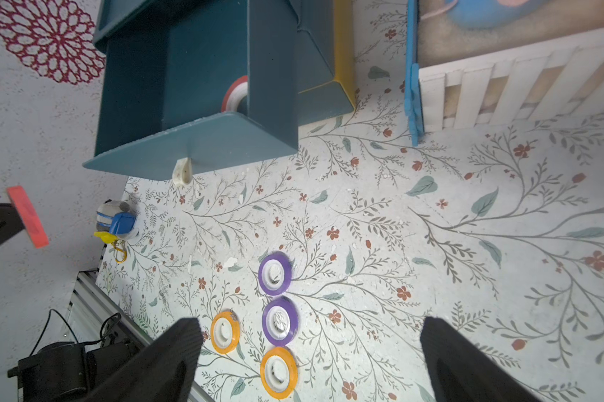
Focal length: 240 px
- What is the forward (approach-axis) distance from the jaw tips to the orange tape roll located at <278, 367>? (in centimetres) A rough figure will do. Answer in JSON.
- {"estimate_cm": 13}
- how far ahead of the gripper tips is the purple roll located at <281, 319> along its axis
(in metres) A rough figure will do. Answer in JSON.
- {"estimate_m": 0.17}
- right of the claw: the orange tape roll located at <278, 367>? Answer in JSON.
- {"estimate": false}
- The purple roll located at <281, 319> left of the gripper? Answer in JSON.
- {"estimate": true}
